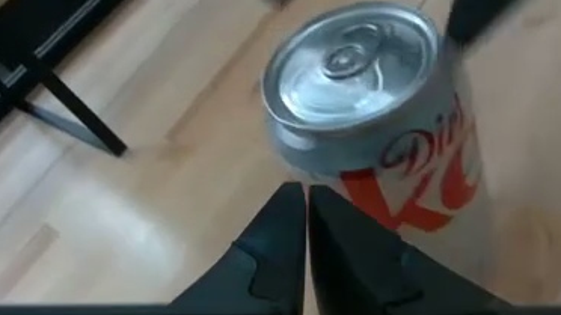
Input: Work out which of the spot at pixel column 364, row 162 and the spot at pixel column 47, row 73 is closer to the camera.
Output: The spot at pixel column 364, row 162.
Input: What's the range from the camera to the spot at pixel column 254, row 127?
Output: 12.7 inches.
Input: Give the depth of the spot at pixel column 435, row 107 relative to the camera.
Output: 5.1 inches.
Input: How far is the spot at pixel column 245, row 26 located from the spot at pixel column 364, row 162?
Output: 11.6 inches.
